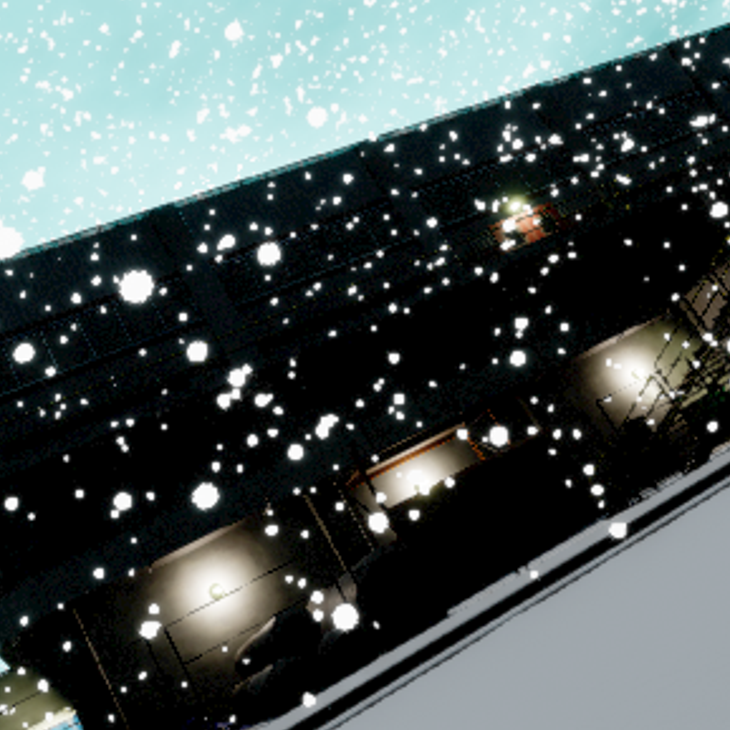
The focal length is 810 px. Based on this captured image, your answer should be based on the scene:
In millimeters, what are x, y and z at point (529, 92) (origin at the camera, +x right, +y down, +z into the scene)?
(6125, -10431, 32969)

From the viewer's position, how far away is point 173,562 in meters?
21.2

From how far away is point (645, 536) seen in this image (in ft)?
39.2

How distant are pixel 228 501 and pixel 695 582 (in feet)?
53.1

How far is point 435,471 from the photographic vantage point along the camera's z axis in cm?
2475

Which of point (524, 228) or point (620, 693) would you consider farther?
point (524, 228)

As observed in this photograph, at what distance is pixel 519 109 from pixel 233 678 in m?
23.6

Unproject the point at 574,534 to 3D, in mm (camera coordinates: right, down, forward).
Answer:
(5568, 4692, 22398)

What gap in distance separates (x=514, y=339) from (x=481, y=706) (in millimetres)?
22405

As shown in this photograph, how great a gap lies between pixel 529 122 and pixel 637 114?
5.06m

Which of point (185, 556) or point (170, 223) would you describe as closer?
point (185, 556)

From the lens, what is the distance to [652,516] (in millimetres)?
12601

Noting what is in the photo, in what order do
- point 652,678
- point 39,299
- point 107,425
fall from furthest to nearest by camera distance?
point 39,299, point 107,425, point 652,678

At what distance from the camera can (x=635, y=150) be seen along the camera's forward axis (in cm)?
3367

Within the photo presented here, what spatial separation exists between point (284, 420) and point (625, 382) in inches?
473

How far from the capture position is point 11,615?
18897 mm

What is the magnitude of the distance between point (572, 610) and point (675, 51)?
33772mm

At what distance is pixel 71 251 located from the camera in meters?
24.5

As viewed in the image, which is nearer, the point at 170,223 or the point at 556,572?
the point at 556,572

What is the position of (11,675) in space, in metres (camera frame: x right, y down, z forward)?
(-12.07, 10.58, 25.69)

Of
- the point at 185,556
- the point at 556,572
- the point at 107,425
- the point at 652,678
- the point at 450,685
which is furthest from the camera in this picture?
the point at 185,556

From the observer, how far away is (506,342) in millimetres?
27373

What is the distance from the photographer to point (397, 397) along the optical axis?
1151 cm
